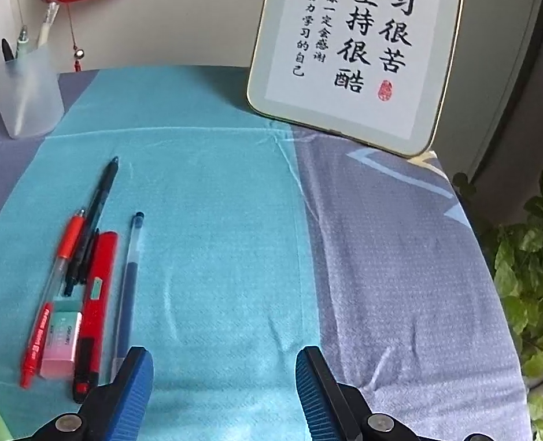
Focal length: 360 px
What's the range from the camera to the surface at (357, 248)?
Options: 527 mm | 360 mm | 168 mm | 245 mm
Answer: 245 mm
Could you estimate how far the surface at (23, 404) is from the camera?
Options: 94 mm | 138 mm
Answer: 138 mm
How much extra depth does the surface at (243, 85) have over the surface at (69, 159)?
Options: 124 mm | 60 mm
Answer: 124 mm
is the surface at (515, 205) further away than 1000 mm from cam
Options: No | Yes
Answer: No
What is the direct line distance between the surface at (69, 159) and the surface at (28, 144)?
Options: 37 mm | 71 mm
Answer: 71 mm
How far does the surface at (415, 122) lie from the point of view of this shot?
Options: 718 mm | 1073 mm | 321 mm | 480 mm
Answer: 321 mm
